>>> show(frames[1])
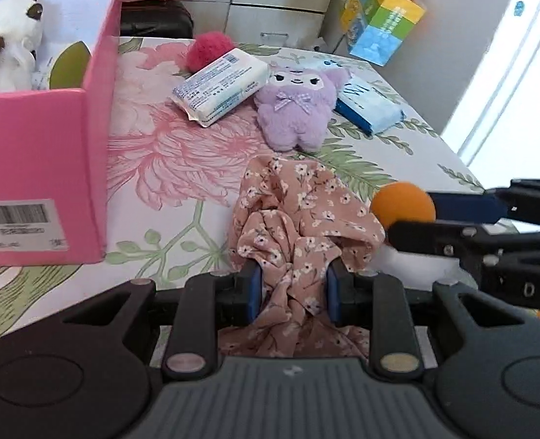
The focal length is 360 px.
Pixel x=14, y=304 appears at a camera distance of 15.5 centimetres.
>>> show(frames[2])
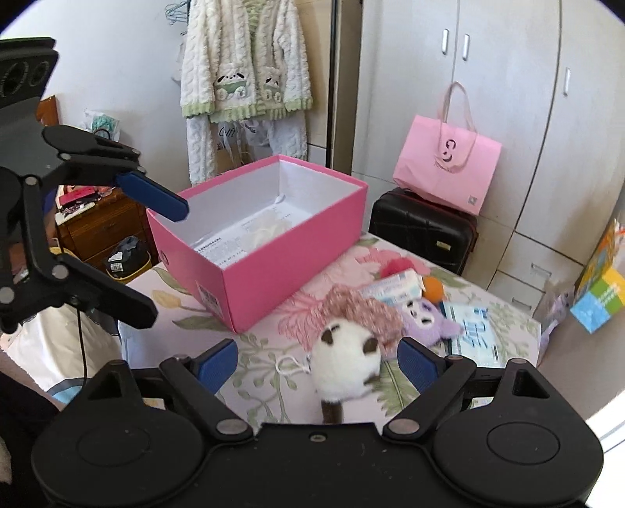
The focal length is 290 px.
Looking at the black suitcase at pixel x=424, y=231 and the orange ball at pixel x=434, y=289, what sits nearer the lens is the orange ball.
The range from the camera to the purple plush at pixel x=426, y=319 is 33.5 centimetres.
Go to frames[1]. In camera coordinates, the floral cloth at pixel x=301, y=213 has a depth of 14.9 centimetres.
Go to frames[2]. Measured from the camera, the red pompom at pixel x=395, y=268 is 40.7 centimetres away.
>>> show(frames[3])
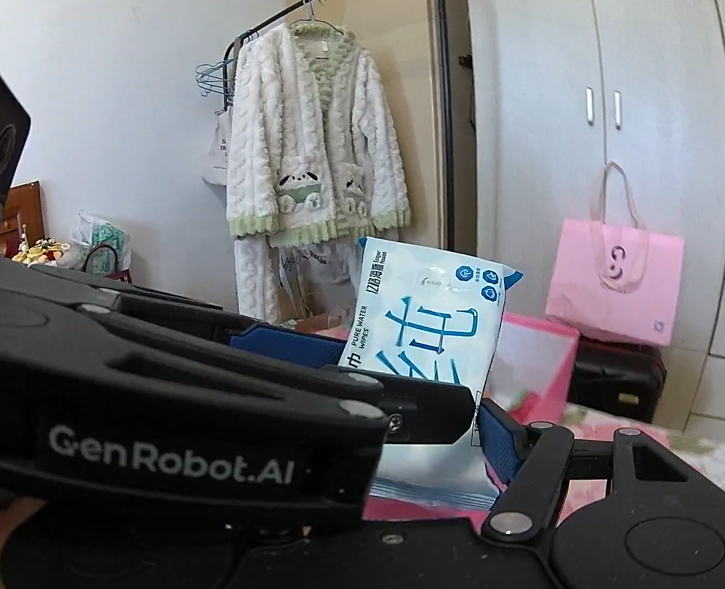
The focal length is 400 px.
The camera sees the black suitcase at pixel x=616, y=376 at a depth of 72.9 centimetres.
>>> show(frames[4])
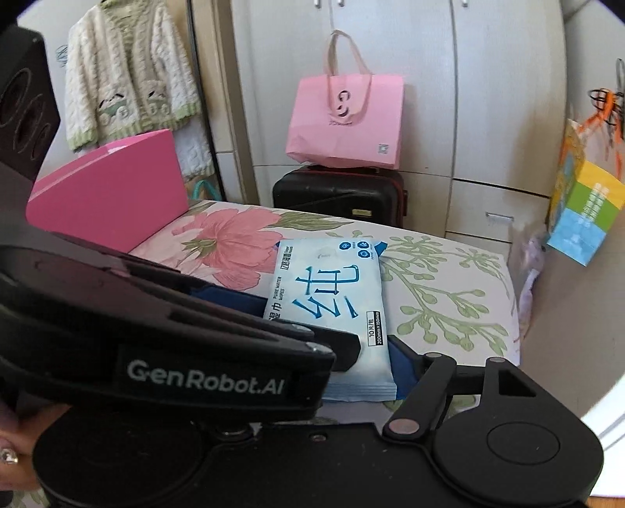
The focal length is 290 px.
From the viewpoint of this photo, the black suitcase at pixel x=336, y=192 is 71.7 centimetres away.
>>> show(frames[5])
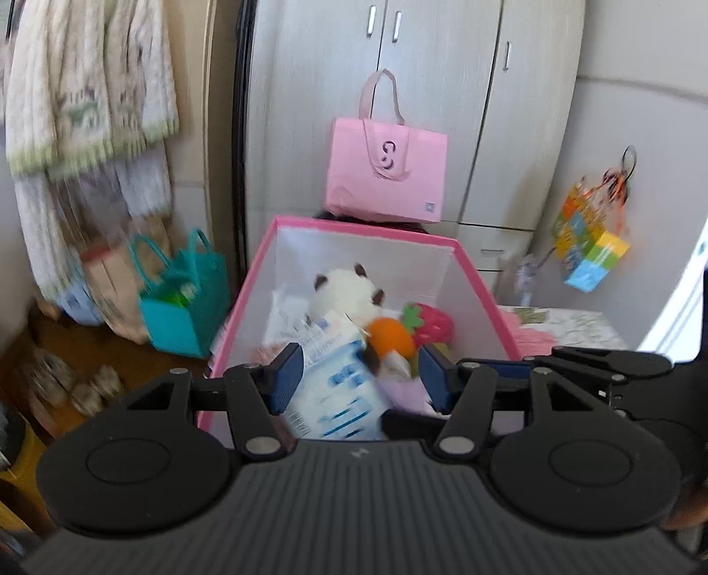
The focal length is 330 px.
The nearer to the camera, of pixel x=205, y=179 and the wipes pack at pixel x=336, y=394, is the wipes pack at pixel x=336, y=394.
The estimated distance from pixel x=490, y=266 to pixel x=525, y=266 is 14.3 centimetres.
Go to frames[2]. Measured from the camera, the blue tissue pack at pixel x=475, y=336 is 33.5 centimetres away.
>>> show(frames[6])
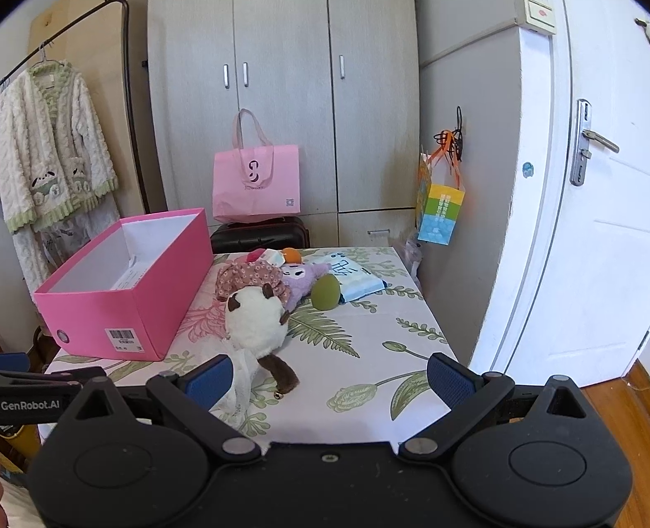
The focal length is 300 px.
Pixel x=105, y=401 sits 6.4 centimetres from the camera.
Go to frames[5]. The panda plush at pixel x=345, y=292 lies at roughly 31.5 centimetres from the camera.
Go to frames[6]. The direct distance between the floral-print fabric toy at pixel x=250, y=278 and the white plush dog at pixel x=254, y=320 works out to 5.6 centimetres.
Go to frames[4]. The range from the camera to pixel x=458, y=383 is 8.6 centimetres.
